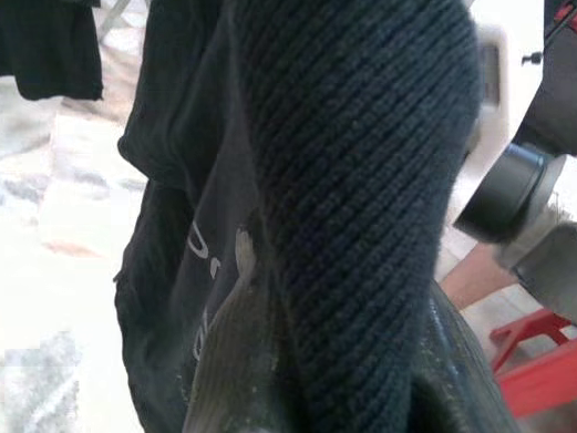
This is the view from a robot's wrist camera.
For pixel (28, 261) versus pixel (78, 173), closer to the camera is pixel (28, 261).
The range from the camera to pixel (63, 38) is 91.5 cm.
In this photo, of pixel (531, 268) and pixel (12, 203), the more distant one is pixel (12, 203).
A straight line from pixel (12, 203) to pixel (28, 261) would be 15.4 cm long.
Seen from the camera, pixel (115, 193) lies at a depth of 105.0 cm.
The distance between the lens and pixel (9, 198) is 97.2 cm.
